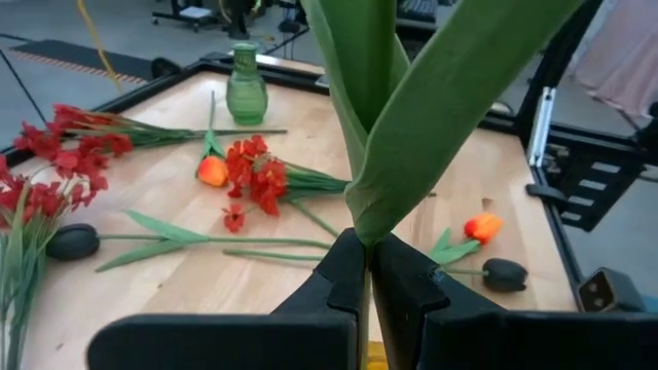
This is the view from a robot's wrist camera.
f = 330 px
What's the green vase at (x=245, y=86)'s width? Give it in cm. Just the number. 6
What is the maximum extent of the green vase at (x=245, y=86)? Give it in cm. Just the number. 13
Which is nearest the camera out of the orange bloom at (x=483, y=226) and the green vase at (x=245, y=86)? orange bloom
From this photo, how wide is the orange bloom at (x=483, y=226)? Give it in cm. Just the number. 4
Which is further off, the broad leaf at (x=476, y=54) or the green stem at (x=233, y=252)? green stem
